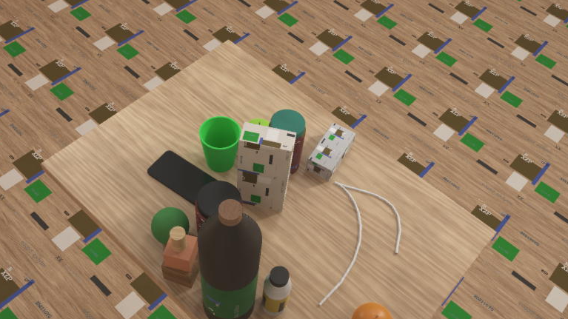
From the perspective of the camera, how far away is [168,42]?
103.39 inches

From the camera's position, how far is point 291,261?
996 millimetres

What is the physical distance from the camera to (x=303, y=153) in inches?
44.79

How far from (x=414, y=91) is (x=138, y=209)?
1.826 metres

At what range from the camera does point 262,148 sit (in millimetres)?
904

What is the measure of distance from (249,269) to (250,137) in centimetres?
23.7

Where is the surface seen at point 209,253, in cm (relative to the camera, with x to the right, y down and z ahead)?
(-9.8, 12.3, 72.8)

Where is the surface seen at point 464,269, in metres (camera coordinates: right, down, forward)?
(0.329, 0.200, 1.019)

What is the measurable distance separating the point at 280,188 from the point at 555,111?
204.9cm

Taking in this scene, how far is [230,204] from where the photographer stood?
27.35 inches

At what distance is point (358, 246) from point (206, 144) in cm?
33.5

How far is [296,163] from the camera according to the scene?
1077 mm

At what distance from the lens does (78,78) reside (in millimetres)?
2450

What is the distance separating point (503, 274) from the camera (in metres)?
2.076

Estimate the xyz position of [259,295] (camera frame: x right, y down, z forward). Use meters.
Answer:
(-0.042, 0.234, 0.954)

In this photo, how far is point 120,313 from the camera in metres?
1.865

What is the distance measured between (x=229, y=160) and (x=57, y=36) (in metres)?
1.890

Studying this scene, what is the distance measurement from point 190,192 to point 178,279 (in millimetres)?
182
